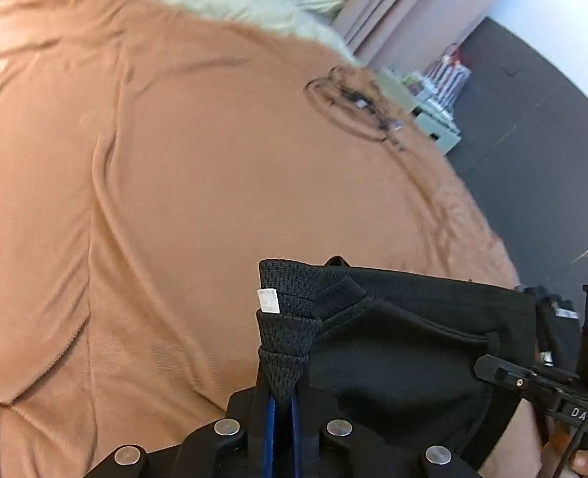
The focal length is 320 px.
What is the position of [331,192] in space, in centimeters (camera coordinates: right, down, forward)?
(4.9, -6.1, 41.1)

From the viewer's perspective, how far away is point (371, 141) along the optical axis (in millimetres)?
595

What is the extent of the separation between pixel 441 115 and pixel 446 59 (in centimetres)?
36.0

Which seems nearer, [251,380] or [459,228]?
[251,380]

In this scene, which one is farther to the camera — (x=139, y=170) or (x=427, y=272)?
(x=427, y=272)

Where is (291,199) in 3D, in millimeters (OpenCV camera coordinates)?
(-3, -45, 360)

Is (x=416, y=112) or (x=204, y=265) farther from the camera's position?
(x=416, y=112)

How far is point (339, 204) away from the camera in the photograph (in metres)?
0.402

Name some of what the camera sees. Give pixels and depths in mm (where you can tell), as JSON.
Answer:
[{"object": "orange-brown bedspread", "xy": [68, 190], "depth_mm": 225}, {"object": "coiled black cable", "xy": [355, 111]}, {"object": "white tag", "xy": [268, 300]}, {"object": "small black knit garment", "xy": [401, 336]}]

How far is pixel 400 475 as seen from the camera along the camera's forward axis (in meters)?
0.058

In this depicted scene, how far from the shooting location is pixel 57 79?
0.978ft

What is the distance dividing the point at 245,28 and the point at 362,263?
620mm

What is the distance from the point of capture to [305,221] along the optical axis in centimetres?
34.9

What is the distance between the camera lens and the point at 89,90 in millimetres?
314

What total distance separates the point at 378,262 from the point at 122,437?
1.038 feet

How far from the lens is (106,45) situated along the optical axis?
1.266 feet

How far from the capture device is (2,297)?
0.148m

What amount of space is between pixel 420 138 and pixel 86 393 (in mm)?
902
